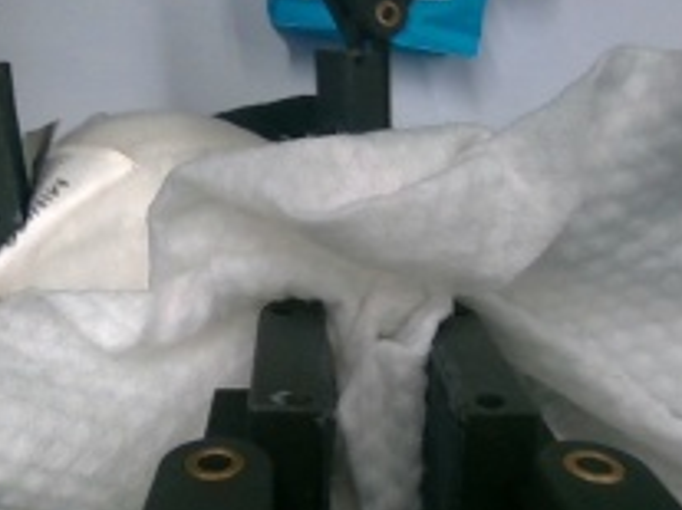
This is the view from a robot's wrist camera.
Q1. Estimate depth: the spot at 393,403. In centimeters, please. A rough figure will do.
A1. The depth is 9 cm.

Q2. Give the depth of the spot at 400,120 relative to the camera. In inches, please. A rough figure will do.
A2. Close to 16 in.

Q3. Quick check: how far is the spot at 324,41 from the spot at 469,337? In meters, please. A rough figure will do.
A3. About 0.36 m, straight-line.

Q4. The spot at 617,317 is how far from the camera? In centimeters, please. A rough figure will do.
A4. Somewhere near 9 cm.

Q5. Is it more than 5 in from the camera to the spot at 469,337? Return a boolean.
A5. False

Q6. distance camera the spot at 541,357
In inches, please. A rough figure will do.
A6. It's about 4 in away.

